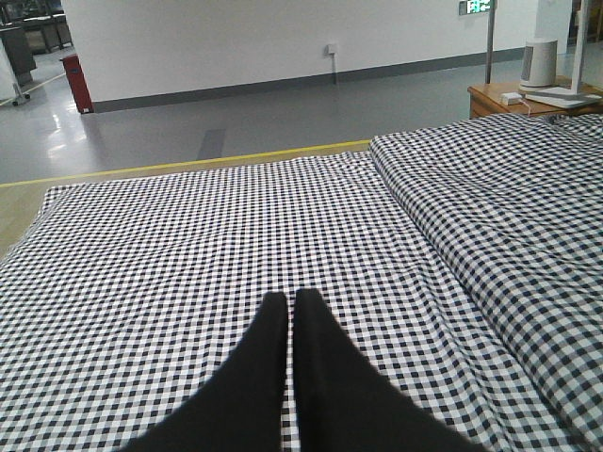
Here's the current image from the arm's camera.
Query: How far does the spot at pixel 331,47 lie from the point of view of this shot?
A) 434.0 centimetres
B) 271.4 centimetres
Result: A)
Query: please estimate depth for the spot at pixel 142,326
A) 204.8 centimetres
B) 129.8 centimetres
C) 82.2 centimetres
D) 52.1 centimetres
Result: C)
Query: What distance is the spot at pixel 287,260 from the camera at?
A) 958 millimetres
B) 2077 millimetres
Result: A)
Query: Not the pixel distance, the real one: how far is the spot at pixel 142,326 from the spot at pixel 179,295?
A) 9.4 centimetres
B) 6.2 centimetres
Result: A)
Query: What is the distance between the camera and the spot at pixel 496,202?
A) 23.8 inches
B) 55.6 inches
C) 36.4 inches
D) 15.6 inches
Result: C)
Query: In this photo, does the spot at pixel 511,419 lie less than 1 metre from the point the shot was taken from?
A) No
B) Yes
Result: B)
